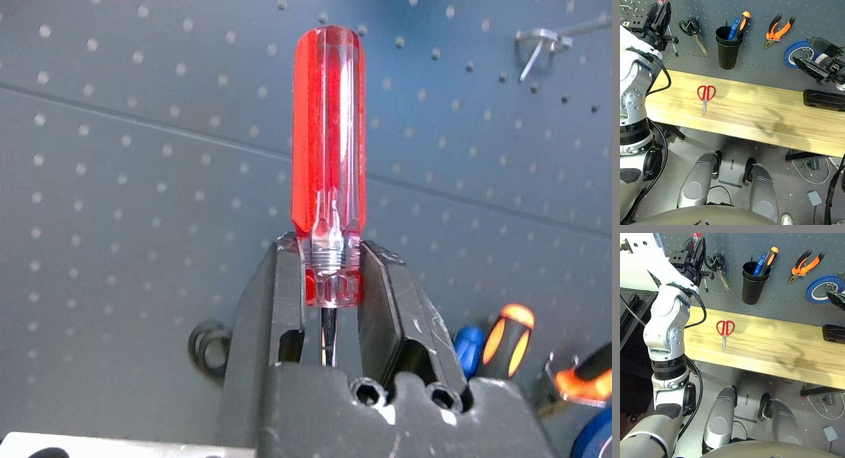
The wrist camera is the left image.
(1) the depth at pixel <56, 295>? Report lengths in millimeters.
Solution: 254 millimeters
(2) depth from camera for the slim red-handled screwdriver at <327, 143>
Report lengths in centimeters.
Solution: 11 centimeters
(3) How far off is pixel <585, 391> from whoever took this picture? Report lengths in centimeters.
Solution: 30 centimeters
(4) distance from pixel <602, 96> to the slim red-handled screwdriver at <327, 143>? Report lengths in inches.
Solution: 9 inches
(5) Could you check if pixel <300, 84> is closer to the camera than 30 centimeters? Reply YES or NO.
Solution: YES
